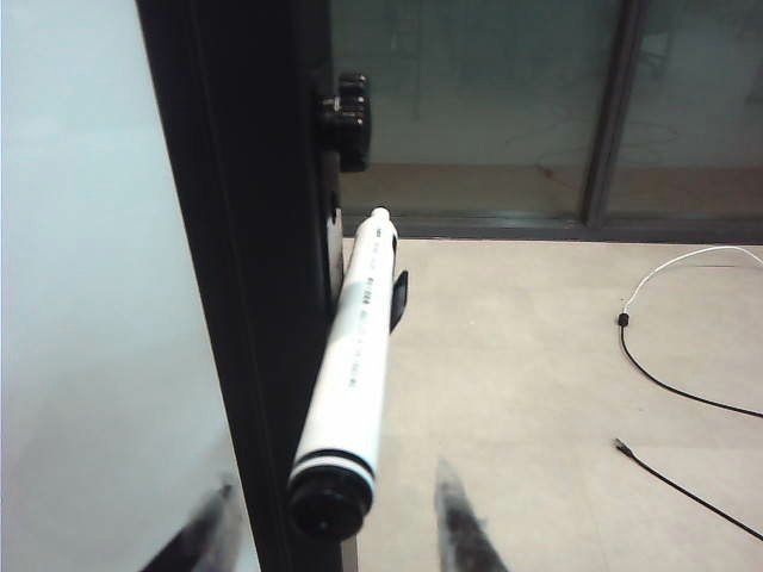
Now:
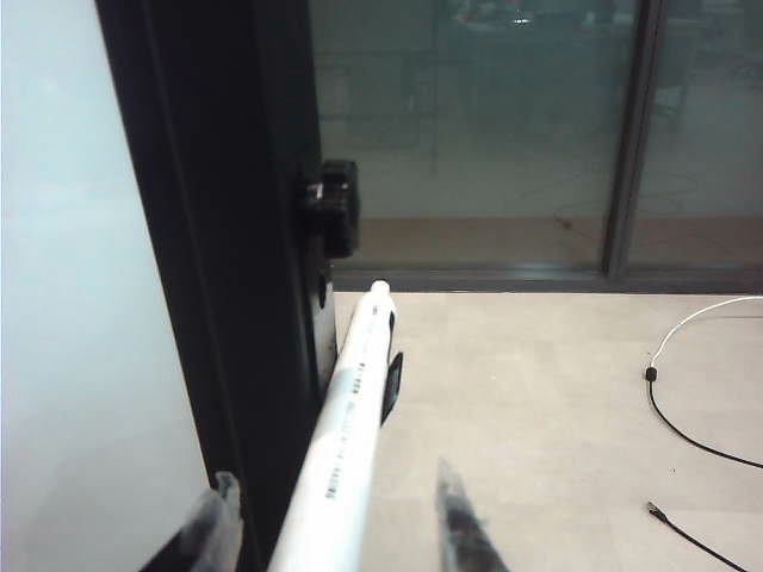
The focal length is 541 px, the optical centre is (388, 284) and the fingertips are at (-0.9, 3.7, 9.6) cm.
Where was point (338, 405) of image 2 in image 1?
[352, 313]
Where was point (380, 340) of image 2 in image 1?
[386, 259]
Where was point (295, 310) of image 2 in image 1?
[312, 223]
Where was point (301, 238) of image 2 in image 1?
[318, 153]
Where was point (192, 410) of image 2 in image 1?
[209, 334]
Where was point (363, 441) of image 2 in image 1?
[376, 345]
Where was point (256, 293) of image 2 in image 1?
[276, 206]
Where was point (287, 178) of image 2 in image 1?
[308, 90]
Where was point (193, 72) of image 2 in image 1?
out of view
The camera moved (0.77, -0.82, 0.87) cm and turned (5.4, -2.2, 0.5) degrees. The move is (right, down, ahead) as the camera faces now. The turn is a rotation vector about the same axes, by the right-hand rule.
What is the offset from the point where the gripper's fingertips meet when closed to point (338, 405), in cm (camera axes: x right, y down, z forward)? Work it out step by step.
Same point in image 1: (352, 313)
Lens distortion: small
Without the rotation = (352, 313) rotated by (-5.4, 2.2, -0.5) degrees = (373, 365)
Parallax in y = 365 − 405 = -40 px
Pixels from centre = 365 − 284 = 81 px
Depth = (focal length × move down − pixels from centre × move ahead) / parallax = (541 × (-0.82) − 81 × 0.87) / (-40) = (-443.62 − 70.47) / (-40) = -514.09 / (-40) = 12.9 cm
Right of the camera = (x − centre x) × depth / focal length = (338 − 388) × 12.9 / 541 = -1.2 cm
Down from the camera = (y − centre y) × depth / focal length = (405 − 284) × 12.9 / 541 = 2.9 cm
Offset = (right, down, depth) − fingertips = (-1.2, 2.9, 12.9) − (-0.9, 3.7, 9.6) = (-0.3, -0.8, 3.3) cm
Would the fingertips close on that exact spot? no
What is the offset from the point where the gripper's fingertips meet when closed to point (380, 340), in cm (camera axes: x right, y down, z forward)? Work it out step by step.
Same point in image 1: (386, 259)
Lens distortion: small
Without the rotation = (386, 259) rotated by (-5.4, 2.2, -0.5) degrees = (407, 310)
Parallax in y = 310 − 340 = -30 px
Pixels from centre = 310 − 284 = 26 px
Depth = (focal length × move down − pixels from centre × move ahead) / parallax = (541 × (-0.82) − 26 × 0.87) / (-30) = (-443.62 − 22.62) / (-30) = -466.24 / (-30) = 15.5 cm
Right of the camera = (x − centre x) × depth / focal length = (380 − 388) × 15.5 / 541 = -0.2 cm
Down from the camera = (y − centre y) × depth / focal length = (340 − 284) × 15.5 / 541 = 1.6 cm
Offset = (right, down, depth) − fingertips = (-0.2, 1.6, 15.5) − (-0.9, 3.7, 9.6) = (0.7, -2.1, 5.9) cm
Would the fingertips close on that exact spot? no
